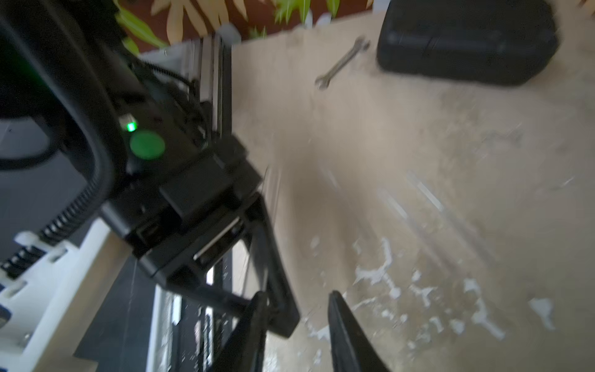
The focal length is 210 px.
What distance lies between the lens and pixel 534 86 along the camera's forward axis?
35.1cm

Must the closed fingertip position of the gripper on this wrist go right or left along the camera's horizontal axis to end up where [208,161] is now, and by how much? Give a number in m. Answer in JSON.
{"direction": "left", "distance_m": 0.044}

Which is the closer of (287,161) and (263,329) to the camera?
(263,329)

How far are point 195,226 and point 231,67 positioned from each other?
0.45 metres

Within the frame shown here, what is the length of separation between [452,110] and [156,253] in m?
0.45

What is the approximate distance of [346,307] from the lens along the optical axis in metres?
0.08

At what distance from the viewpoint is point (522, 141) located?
320mm

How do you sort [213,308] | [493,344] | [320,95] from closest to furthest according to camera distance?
[213,308], [493,344], [320,95]

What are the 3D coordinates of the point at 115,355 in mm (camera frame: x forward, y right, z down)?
(281, -245, 215)

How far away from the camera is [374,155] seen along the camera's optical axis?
1.126 feet

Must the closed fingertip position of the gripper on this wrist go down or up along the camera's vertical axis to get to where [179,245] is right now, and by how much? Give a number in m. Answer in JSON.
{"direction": "up", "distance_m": 0.024}

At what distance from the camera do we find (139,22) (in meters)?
0.47

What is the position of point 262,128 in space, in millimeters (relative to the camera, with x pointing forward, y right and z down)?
(392, -63, -100)

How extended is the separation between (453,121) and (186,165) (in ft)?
1.35

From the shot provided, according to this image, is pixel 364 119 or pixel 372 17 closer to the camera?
pixel 364 119

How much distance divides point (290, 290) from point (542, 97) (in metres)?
0.50

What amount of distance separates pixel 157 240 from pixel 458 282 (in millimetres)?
332

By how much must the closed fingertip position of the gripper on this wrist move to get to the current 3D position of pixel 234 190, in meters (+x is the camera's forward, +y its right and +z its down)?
(0.017, -0.034, -0.048)

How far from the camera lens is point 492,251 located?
0.27 meters

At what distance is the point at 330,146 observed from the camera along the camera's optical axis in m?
0.36

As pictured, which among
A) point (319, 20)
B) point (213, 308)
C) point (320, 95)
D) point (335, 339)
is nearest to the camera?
point (335, 339)

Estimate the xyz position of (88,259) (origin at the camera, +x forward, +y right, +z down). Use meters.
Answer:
(0.086, -0.086, 0.028)

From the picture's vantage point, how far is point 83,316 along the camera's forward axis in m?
0.09

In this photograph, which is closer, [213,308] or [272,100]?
[213,308]

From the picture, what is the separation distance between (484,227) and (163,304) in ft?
1.51

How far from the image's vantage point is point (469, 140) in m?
0.33

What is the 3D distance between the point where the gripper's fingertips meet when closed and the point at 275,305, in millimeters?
39
